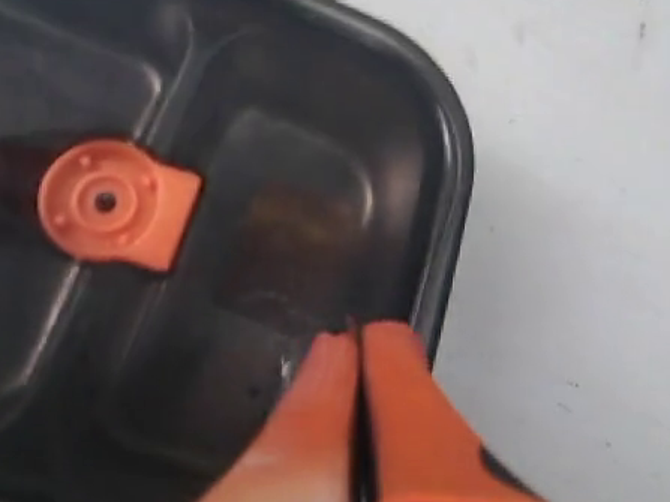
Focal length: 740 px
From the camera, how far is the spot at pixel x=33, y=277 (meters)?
0.252 meters

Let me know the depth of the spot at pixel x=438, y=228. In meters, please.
0.210 meters

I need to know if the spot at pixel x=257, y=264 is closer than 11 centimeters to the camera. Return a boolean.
False

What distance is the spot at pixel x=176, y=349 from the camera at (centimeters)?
25.8 centimeters

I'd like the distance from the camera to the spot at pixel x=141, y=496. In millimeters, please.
249 millimeters

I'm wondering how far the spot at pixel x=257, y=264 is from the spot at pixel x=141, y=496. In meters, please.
0.082 meters

